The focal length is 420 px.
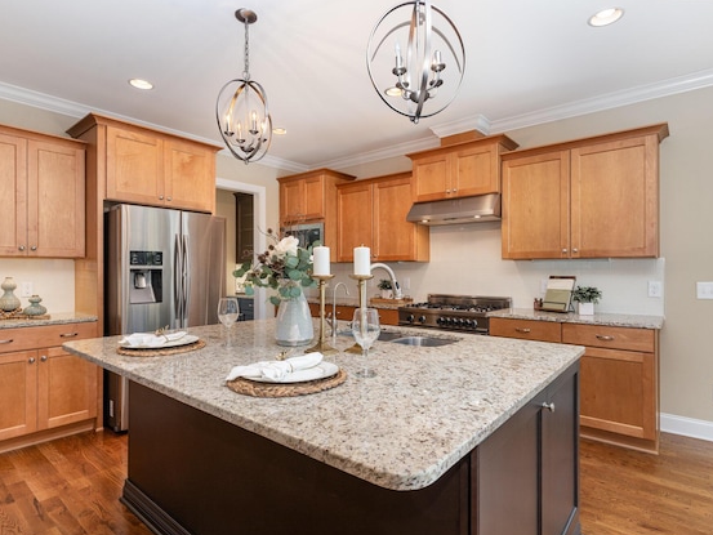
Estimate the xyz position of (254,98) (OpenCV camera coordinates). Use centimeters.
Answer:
(-84, -139, 354)

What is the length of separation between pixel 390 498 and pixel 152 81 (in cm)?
326

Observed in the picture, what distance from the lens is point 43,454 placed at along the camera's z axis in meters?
2.92

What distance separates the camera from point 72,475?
8.57 ft

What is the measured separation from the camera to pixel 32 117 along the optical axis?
345 centimetres

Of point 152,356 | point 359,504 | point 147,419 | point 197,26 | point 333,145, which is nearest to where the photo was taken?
point 359,504

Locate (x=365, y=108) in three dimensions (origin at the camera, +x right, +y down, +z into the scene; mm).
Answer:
(82, -1367, 3670)

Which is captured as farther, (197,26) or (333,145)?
(333,145)

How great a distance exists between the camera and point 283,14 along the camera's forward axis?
2336 mm

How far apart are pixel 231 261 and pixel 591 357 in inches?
214

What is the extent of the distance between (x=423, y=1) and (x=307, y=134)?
9.93 ft

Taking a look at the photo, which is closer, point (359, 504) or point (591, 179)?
point (359, 504)

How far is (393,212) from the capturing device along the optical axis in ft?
14.5

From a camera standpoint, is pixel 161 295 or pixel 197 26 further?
pixel 161 295

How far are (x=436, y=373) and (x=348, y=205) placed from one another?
3.60 metres

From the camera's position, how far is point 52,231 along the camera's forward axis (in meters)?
3.29

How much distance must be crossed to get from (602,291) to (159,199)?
12.3 ft

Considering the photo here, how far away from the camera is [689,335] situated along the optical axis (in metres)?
3.04

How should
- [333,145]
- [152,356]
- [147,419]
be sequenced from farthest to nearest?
[333,145] → [147,419] → [152,356]

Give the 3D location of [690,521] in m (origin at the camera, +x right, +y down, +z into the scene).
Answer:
(1.63, 1.24, 2.01)

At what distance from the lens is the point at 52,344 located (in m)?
3.08

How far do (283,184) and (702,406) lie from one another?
4525 mm

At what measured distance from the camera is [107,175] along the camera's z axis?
3.33 metres
